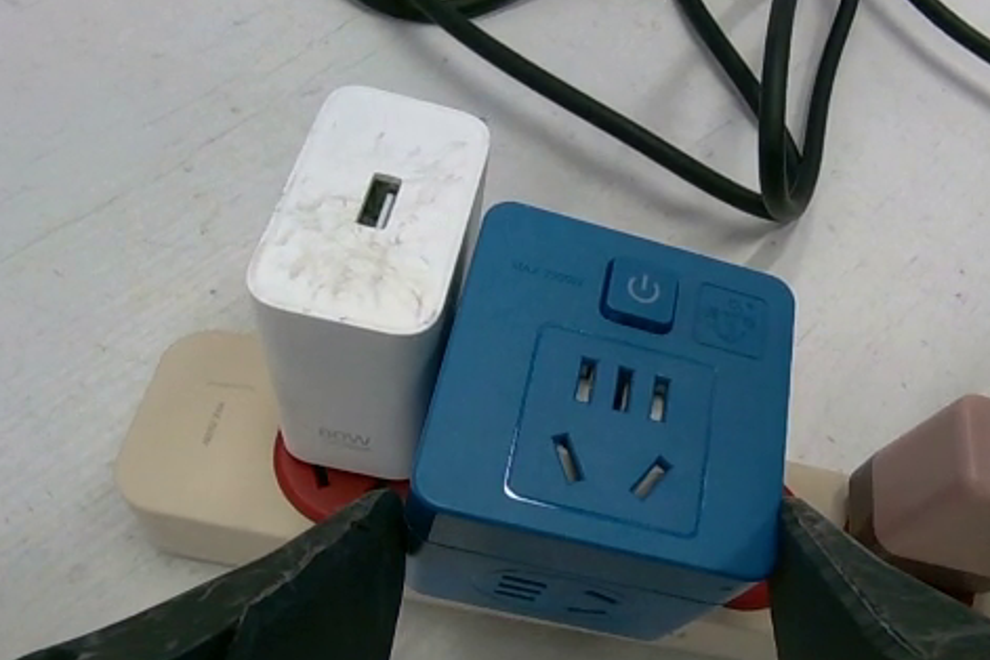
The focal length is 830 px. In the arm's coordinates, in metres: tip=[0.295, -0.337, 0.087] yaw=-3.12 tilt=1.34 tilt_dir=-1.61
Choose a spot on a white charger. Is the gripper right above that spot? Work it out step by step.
White charger: pixel (358, 267)
Where the gripper would land: (585, 514)
Error right in the image ≈ -0.044 m
Error up in the image ≈ 0.032 m
Image right, in the arm's axes = (cos(yaw), sin(yaw)) = (cos(-3.12), sin(-3.12)) = (-1.000, -0.022)
Image up, in the arm's axes = (-sin(yaw), cos(yaw)) = (0.022, -1.000)
Move = error right × image right + error up × image up = -0.044 × (-1.000, -0.022) + 0.032 × (0.022, -1.000) = (0.045, -0.031) m
New position = tip + move = (0.295, -0.337) + (0.045, -0.031) = (0.340, -0.368) m
Distance to move = √(0.045² + (-0.031)²) = 0.055 m
Lined up (within 0.02 m)? 0.055 ≥ 0.02, so no
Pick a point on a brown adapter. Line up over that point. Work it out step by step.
Brown adapter: pixel (978, 486)
Where the gripper would land: (585, 514)
Error right in the image ≈ 0.075 m
Error up in the image ≈ 0.008 m
Image right, in the arm's axes = (cos(yaw), sin(yaw)) = (cos(-3.12), sin(-3.12)) = (-1.000, -0.022)
Image up, in the arm's axes = (-sin(yaw), cos(yaw)) = (0.022, -1.000)
Move = error right × image right + error up × image up = 0.075 × (-1.000, -0.022) + 0.008 × (0.022, -1.000) = (-0.075, -0.010) m
New position = tip + move = (0.295, -0.337) + (-0.075, -0.010) = (0.220, -0.347) m
Distance to move = √((-0.075)² + (-0.010)²) = 0.076 m
Lined up before the move (within 0.02 m)? 0.076 ≥ 0.02, so no
